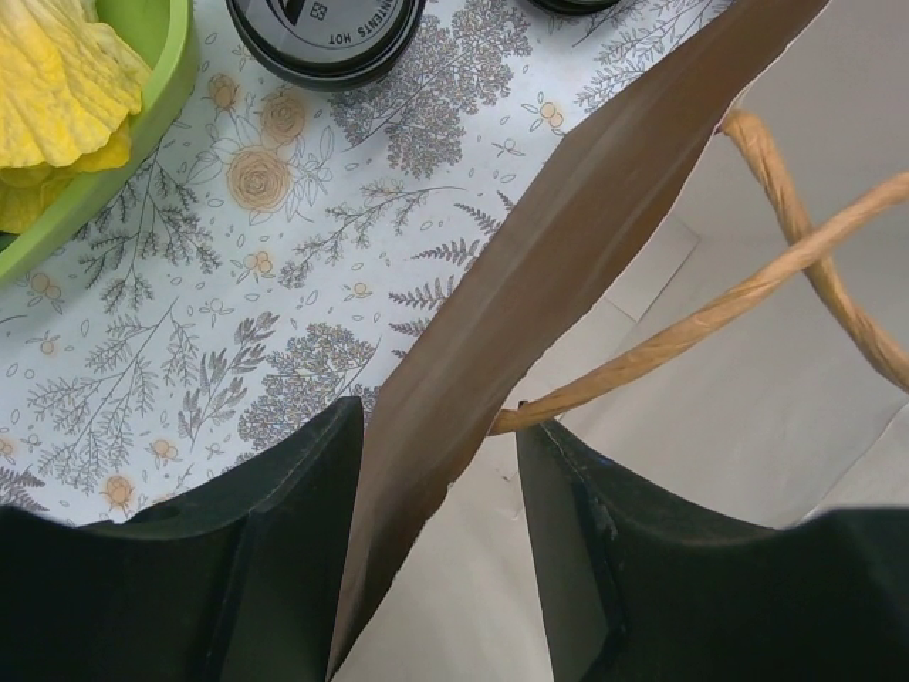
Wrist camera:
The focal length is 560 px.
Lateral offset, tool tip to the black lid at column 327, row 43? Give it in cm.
I'd say 5.1 centimeters to the left.

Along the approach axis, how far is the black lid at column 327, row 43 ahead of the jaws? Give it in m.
I'd say 0.176 meters.

